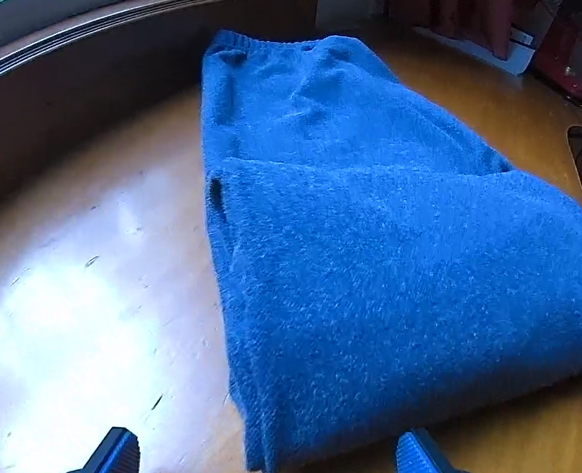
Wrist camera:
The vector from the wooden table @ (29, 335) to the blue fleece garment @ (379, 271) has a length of 6.2 inches.
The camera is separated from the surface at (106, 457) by 3.1 inches.
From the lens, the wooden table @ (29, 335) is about 5.8 inches away.
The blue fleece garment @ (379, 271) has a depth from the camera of 4.8 inches.
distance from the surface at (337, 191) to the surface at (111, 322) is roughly 4.5 inches
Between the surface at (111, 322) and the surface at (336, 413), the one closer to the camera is the surface at (336, 413).
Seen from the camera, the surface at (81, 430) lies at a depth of 4.8 inches.
